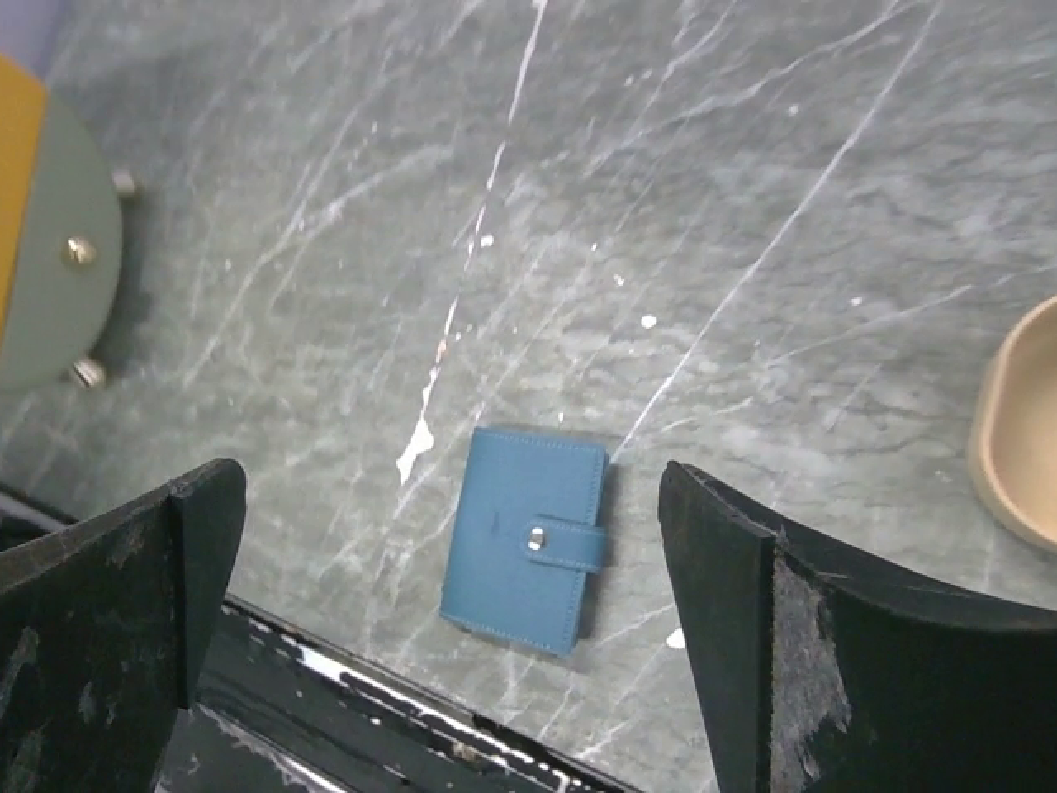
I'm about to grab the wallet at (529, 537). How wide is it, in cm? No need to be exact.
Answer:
8 cm.
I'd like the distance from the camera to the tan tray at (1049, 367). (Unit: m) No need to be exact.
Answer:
0.29 m.
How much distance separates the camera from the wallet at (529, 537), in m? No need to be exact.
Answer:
0.36 m.
